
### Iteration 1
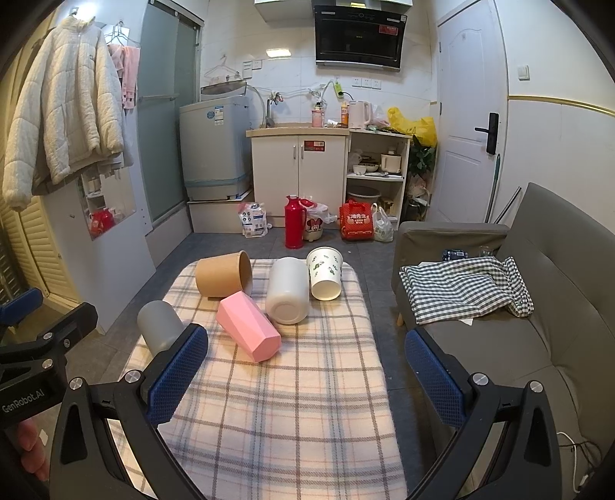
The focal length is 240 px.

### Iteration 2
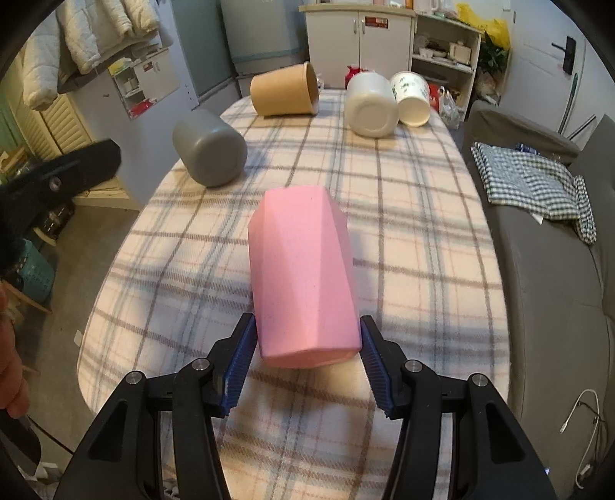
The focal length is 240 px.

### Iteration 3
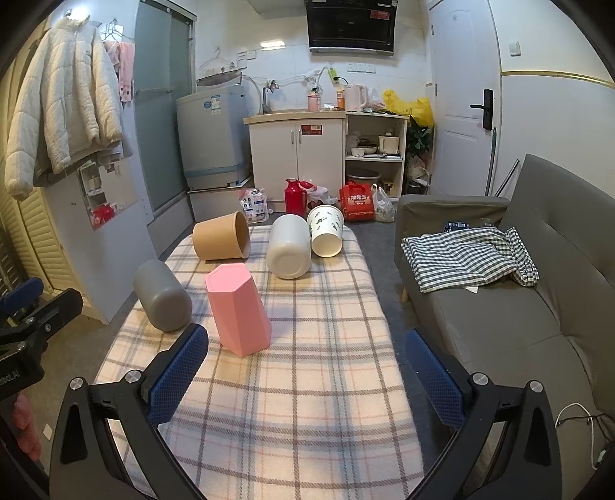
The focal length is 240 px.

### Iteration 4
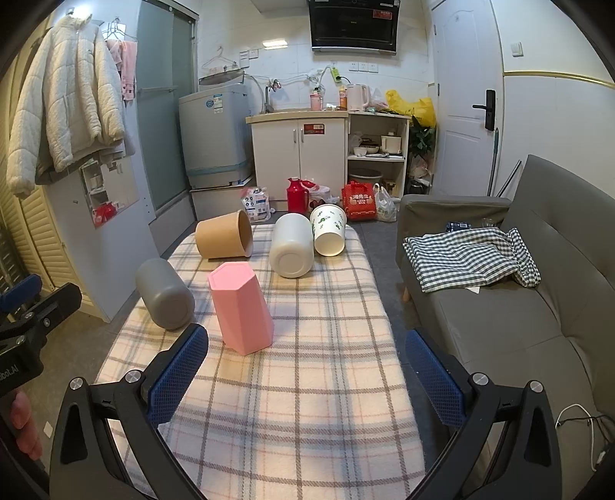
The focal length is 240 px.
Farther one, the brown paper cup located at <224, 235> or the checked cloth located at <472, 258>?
The checked cloth

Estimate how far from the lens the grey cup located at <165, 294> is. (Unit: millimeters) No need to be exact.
About 263 millimeters

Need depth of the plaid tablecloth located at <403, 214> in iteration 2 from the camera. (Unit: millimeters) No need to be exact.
About 203 millimeters

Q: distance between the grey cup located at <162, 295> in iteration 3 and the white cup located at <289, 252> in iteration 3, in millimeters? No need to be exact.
About 191 millimeters

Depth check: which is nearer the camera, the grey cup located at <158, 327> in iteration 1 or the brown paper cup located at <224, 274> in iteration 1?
The grey cup

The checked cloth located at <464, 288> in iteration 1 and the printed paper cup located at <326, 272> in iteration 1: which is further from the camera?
The checked cloth

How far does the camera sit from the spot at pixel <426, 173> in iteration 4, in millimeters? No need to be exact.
About 1851 millimeters

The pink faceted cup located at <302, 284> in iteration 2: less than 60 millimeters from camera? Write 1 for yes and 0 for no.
0

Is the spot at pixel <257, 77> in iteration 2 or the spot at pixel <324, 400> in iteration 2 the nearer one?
The spot at pixel <324, 400> in iteration 2

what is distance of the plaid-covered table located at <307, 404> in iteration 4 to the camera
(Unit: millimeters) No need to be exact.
About 208 millimeters

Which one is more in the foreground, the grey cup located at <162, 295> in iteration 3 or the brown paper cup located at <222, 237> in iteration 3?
The grey cup

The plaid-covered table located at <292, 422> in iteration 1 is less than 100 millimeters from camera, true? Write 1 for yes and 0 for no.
0

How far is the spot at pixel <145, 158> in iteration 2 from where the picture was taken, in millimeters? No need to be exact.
About 913 millimeters

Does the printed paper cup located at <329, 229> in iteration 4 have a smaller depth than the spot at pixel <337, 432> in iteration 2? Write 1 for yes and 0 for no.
0

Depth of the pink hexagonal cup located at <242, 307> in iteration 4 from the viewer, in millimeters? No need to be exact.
About 231 millimeters

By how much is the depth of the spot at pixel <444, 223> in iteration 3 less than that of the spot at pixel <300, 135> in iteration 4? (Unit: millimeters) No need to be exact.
708 millimeters

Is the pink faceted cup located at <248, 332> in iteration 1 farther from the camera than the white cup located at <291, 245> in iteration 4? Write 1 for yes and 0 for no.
0

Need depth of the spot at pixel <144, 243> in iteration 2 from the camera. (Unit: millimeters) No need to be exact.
About 215 millimeters

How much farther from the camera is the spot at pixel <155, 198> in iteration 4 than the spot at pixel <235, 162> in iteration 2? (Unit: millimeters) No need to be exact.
1146 millimeters

